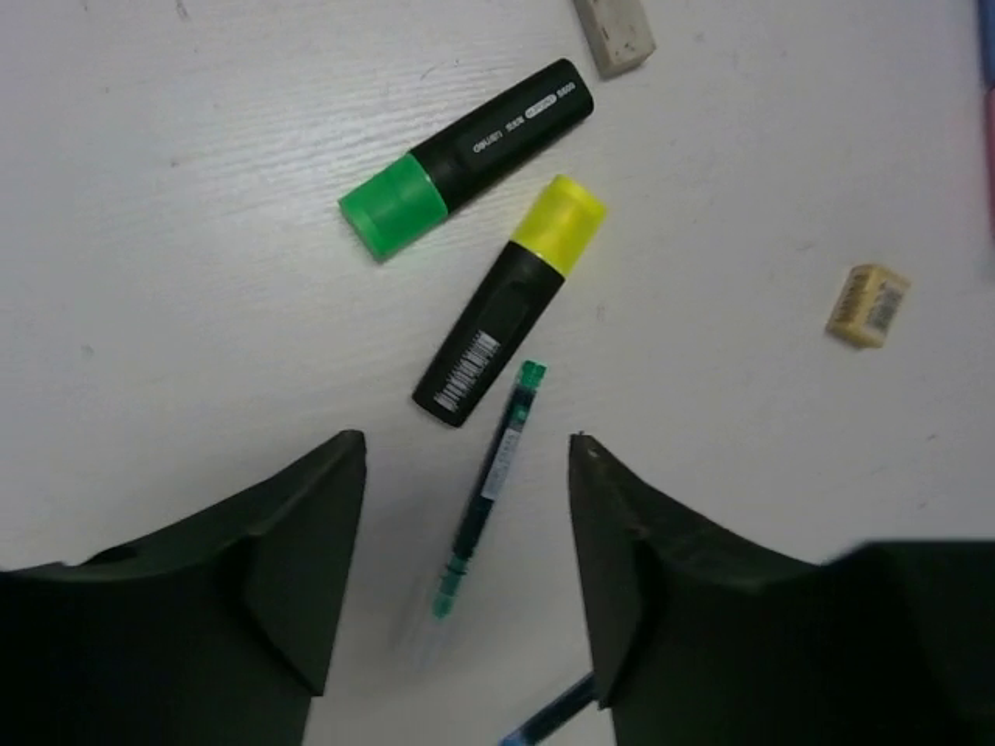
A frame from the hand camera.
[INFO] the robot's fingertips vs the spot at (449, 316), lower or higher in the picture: Lower.
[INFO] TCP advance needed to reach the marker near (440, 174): 12 centimeters.
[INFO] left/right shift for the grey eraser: 5 centimeters to the right.
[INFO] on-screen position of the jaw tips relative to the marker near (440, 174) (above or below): Below.
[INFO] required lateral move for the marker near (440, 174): Left.
